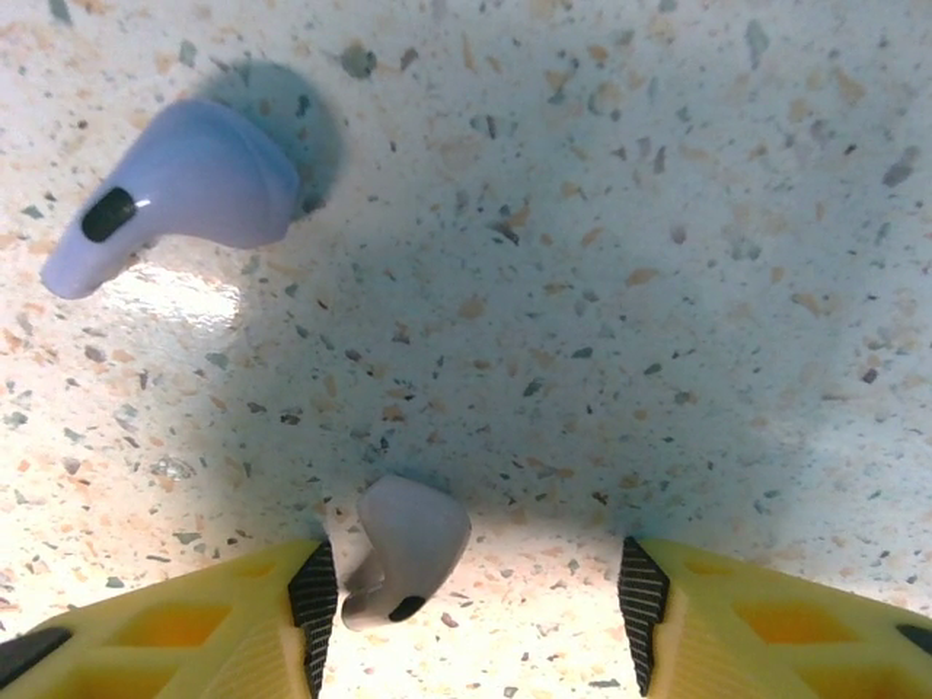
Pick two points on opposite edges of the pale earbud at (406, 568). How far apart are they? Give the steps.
Real span ≈ 2.0 cm
Endpoints: (398, 620), (420, 483)
Span in pixels = √((420 - 398)² + (620 - 483)²) = 139 px
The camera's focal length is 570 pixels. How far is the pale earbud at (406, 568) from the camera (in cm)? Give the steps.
Depth = focal length · real span / span in pixels = 570 · 2.0 / 139 = 8.2 cm
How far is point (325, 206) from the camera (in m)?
0.067
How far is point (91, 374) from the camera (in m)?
0.077
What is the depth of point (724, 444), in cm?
8.2
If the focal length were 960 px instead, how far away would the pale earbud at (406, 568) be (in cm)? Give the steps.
Depth = focal length · real span / span in pixels = 960 · 2.0 / 139 = 13.8 cm
